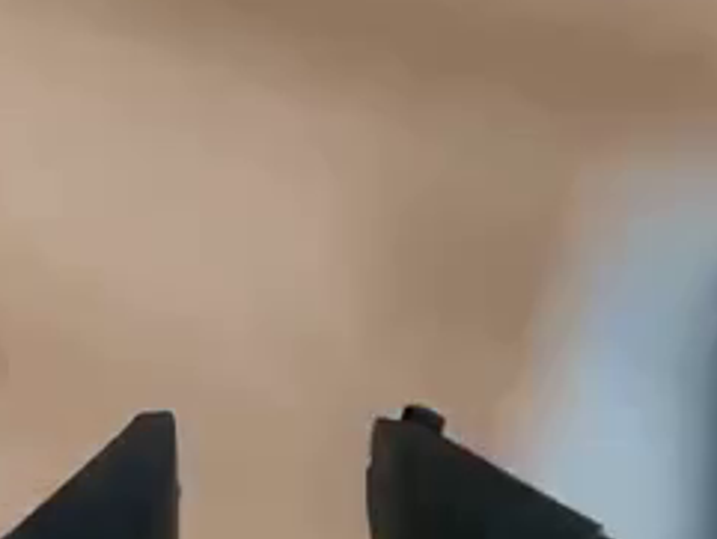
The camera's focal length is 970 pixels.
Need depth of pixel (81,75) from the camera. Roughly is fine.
30 cm
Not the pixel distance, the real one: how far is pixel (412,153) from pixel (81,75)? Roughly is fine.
11 cm
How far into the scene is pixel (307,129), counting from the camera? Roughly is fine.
29 cm
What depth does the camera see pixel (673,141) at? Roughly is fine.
27 cm
